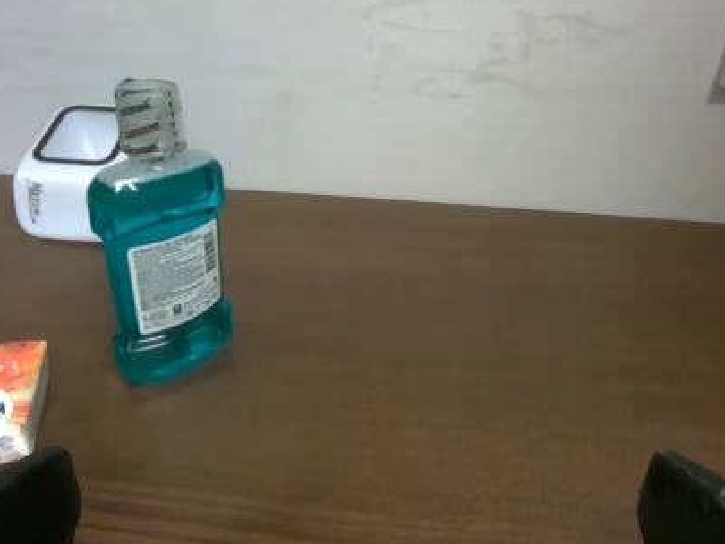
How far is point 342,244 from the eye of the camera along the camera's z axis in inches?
21.10

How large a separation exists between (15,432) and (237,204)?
0.349 metres

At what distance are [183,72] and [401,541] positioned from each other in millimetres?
489

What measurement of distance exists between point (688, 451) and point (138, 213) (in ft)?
1.098

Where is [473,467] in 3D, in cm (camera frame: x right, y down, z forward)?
(6.0, 10.6, 31.5)

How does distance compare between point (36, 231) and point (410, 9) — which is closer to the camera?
point (36, 231)

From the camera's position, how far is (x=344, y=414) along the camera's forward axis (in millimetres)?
344

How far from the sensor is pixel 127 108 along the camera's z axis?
286 millimetres

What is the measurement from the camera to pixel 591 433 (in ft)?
1.125

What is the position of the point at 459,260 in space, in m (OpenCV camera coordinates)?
(0.086, -0.011, 0.522)

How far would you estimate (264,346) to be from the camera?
0.397 metres

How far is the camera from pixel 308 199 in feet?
2.046

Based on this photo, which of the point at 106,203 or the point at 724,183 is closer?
the point at 106,203

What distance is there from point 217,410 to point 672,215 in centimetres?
54.8

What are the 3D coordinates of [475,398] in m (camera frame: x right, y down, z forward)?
(0.070, 0.079, 0.365)

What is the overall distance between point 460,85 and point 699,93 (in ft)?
0.789

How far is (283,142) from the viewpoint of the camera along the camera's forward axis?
613 millimetres

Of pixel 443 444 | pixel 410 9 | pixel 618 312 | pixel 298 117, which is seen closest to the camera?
pixel 443 444

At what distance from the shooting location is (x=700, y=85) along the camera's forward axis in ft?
1.897

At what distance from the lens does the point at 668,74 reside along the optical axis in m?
0.573

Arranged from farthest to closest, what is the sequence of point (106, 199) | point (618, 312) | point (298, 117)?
point (298, 117)
point (618, 312)
point (106, 199)

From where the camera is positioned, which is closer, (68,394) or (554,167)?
(68,394)

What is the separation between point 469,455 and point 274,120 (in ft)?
1.344
